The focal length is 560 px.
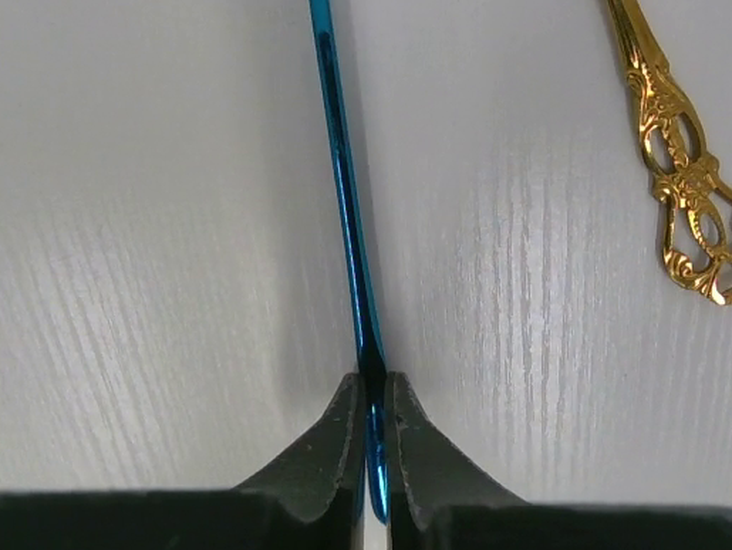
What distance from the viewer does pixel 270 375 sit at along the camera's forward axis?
0.15m

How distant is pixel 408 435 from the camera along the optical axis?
9.8 cm

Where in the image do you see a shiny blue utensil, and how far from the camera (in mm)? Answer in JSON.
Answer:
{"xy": [341, 174], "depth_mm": 133}

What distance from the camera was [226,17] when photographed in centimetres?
12.7

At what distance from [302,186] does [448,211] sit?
36 mm

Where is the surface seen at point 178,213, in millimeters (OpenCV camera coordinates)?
(-46, -15, 139)

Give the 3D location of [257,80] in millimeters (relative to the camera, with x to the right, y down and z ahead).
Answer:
(-25, -44, 131)

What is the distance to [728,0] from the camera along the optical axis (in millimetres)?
125

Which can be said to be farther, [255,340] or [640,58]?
[255,340]

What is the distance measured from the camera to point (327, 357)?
0.487 feet

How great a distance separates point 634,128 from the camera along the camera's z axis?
132 millimetres

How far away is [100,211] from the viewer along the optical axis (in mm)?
139

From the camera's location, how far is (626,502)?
15.9 cm

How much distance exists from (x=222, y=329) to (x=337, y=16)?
8.0 cm

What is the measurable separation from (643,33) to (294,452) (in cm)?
11.7

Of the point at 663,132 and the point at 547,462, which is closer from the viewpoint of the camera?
the point at 663,132

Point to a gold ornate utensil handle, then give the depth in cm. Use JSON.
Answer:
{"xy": [682, 174], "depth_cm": 13.3}

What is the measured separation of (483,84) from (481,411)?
8.5cm
